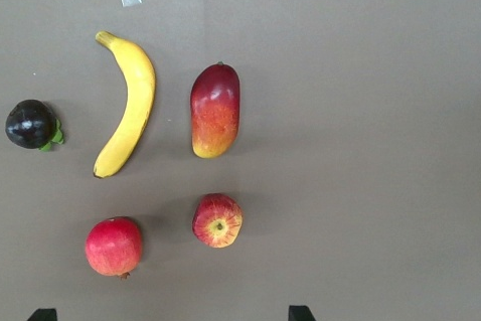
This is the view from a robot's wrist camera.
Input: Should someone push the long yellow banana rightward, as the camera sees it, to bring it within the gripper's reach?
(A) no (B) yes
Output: (B) yes
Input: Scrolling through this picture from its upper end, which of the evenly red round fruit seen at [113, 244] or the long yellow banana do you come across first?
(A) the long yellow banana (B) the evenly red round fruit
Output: (A) the long yellow banana
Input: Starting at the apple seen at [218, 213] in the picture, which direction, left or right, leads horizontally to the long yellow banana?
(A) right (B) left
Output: (B) left
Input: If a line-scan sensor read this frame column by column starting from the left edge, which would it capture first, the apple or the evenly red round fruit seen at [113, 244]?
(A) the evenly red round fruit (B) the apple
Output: (A) the evenly red round fruit
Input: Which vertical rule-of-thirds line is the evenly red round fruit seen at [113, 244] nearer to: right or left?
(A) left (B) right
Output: (A) left
